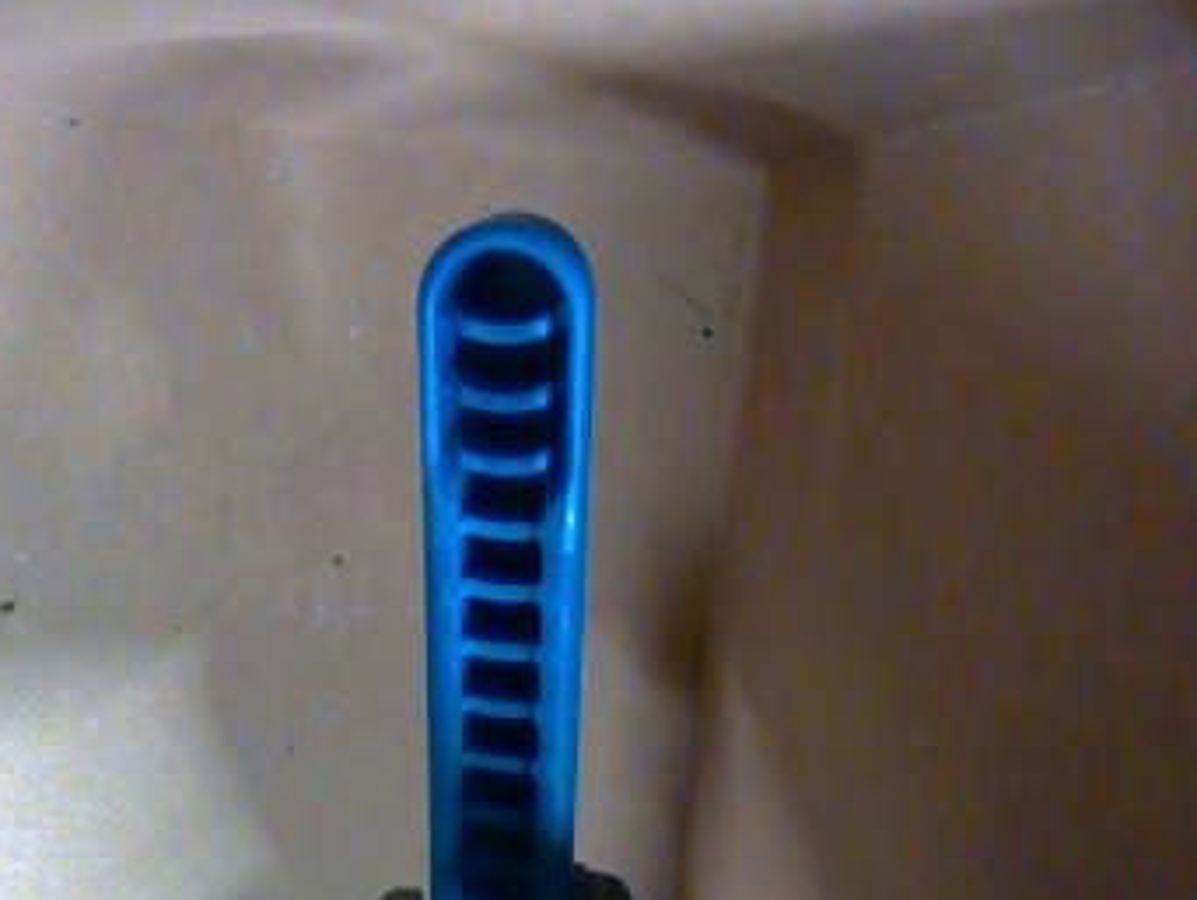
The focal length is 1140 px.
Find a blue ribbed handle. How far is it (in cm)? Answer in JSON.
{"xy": [505, 306], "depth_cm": 7.0}
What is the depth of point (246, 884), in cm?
12.7
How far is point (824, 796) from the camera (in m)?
0.106
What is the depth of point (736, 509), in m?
0.126
